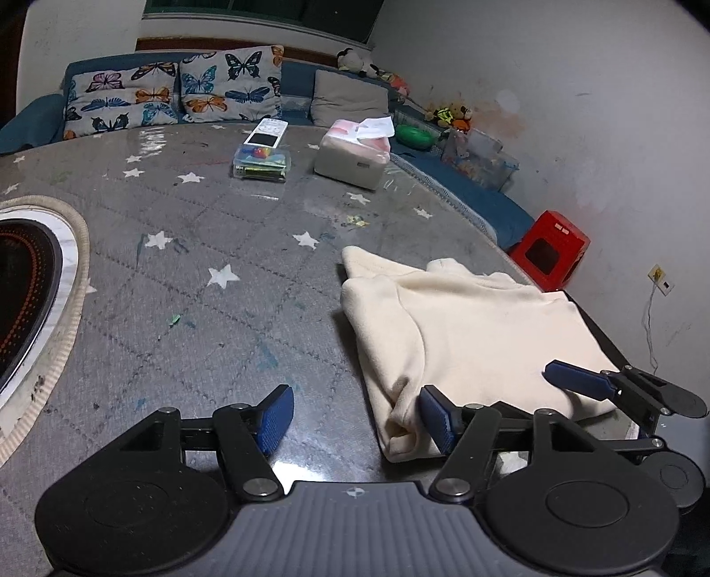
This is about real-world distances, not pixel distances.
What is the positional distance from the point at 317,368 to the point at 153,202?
0.222m

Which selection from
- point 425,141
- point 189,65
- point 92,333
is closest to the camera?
point 92,333

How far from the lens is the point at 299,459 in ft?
0.487

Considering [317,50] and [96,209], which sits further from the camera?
[317,50]

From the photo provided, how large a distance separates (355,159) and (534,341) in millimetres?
289

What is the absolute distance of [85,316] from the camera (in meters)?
0.154

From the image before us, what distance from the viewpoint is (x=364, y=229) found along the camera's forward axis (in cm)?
32.4

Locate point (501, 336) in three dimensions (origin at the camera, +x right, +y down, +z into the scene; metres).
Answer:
(0.111, 0.019, 0.238)

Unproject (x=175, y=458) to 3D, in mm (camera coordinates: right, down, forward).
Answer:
(-43, 35, 63)

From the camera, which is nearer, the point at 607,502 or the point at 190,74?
the point at 607,502

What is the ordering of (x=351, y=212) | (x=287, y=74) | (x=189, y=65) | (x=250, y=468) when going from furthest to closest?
(x=287, y=74)
(x=189, y=65)
(x=351, y=212)
(x=250, y=468)

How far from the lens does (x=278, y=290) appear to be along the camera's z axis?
0.740ft

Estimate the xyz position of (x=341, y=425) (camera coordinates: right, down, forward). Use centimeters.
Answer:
(-0.9, 6.1, 16.9)

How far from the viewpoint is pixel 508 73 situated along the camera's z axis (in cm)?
159.5

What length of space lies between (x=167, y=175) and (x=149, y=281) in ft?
0.565

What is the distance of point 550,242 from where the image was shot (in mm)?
1464

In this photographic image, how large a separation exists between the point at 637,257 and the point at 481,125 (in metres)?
1.335

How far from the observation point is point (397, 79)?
215.1 centimetres

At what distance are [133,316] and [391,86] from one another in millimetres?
2631

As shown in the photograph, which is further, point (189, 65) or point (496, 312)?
point (189, 65)

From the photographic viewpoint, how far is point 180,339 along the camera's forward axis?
0.562 feet

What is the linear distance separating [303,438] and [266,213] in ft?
0.698

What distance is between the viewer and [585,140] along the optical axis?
138.9cm
